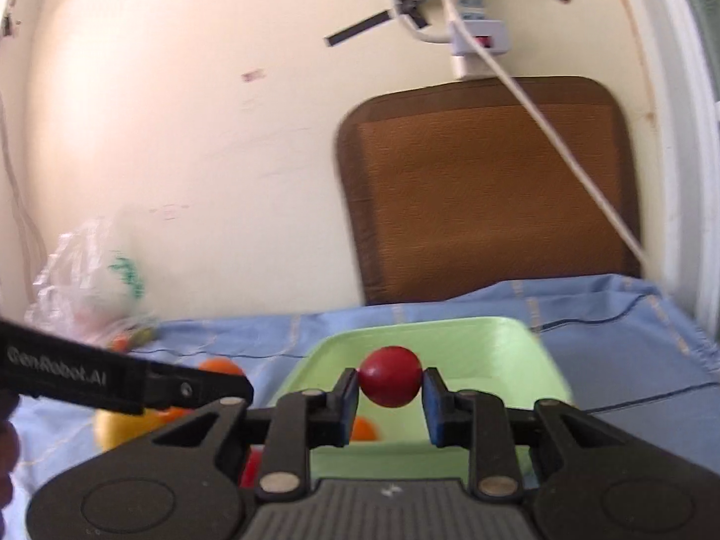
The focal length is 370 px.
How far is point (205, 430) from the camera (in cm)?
7.6
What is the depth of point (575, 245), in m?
0.428
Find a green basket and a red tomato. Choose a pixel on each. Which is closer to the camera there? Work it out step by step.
Green basket: at (489, 355), depth ~ 31.1 cm
Red tomato: at (390, 375), depth ~ 14.0 cm
Depths: 14.0 < 31.1
Closer to the camera: red tomato
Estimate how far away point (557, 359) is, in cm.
32.1
